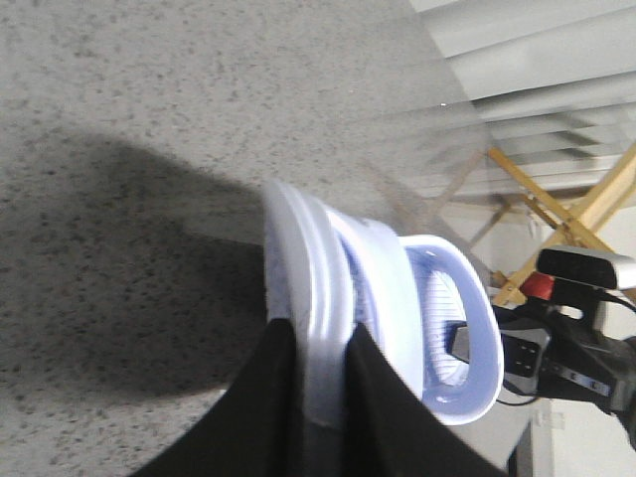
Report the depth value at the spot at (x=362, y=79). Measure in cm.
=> The spot at (x=362, y=79) sits about 42.1 centimeters away.
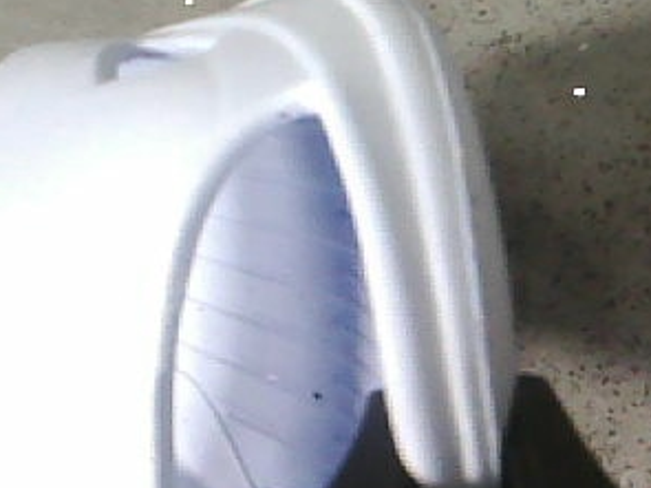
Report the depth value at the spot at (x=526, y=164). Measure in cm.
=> The spot at (x=526, y=164) sits about 33.6 centimeters away.
